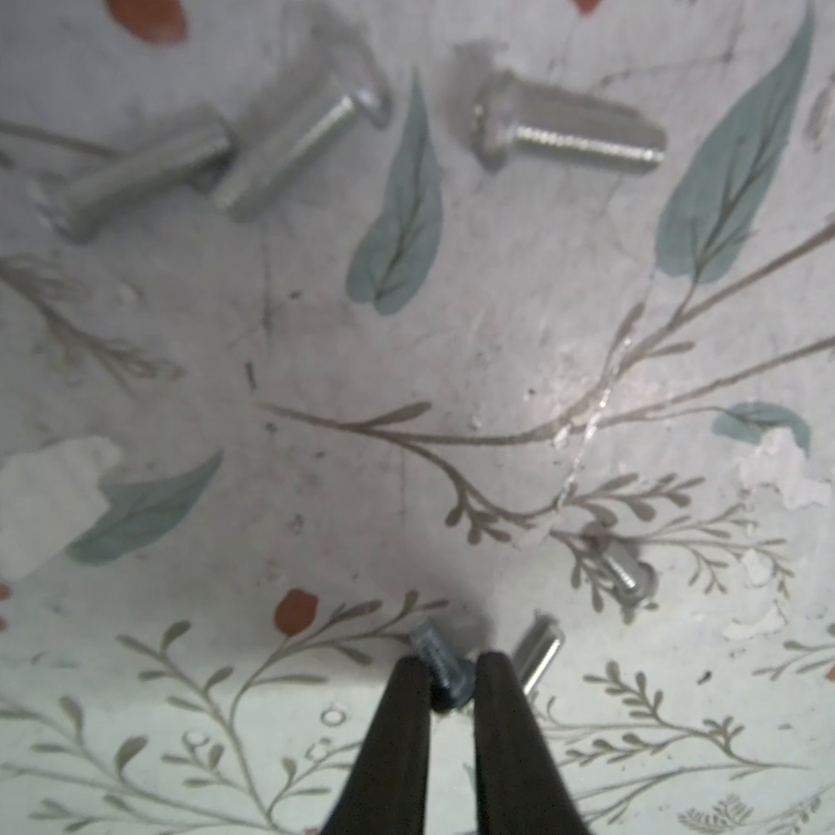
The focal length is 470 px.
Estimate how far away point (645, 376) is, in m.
0.077
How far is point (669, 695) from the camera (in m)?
0.115
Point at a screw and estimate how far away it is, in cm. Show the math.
Location: (532, 117)
Edges: (474, 120), (654, 124)
Size in the image = √((654 - 474)² + (124 - 120)²) = 180 px
Physical size ≈ 2.4 cm
Distance = focal length × physical size / size in the image = 470 × 2.4 / 180 = 6.3 cm
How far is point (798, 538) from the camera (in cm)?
9.7
